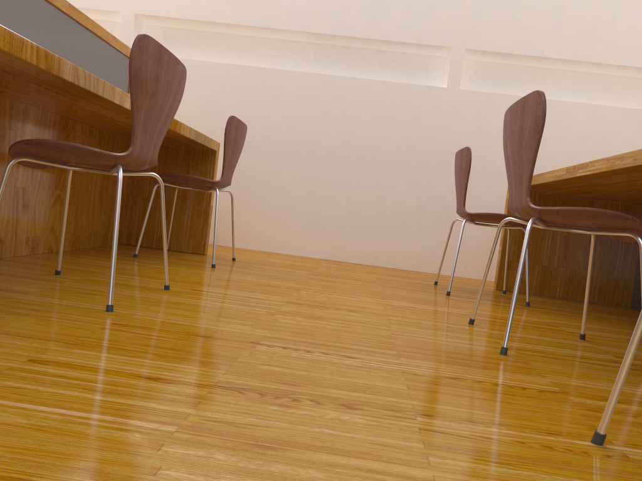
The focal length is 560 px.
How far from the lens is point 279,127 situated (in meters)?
3.68

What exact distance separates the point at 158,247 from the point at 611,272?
245 centimetres

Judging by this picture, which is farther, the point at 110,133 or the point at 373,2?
the point at 373,2

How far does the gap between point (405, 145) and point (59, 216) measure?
2.16m

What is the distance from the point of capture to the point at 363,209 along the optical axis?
3665 millimetres

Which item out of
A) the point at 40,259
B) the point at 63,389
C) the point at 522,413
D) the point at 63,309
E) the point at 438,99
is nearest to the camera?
the point at 63,389

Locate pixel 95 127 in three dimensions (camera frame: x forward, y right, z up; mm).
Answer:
(2512, -1018, 511)

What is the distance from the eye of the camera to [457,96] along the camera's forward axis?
359cm

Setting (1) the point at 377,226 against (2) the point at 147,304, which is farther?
(1) the point at 377,226

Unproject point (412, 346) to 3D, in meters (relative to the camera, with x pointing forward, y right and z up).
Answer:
(1.39, 0.23, -0.27)

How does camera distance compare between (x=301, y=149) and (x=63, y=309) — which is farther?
(x=301, y=149)

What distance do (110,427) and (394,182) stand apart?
3.10m

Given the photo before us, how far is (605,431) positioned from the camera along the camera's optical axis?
856 mm

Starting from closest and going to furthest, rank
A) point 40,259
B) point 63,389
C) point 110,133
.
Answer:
point 63,389 < point 40,259 < point 110,133

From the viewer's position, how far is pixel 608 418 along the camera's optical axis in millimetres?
850

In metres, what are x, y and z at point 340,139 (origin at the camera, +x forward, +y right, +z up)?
(3.66, 0.13, 0.67)

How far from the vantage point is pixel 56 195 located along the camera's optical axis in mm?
2275

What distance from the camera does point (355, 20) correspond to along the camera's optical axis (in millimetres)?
3619

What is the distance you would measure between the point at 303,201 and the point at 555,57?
73.3 inches

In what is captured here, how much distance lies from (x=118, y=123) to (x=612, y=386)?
1.93 meters

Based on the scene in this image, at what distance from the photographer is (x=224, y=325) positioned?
135 centimetres

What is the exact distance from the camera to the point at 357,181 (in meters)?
3.66

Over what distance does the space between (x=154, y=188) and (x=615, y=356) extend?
194cm
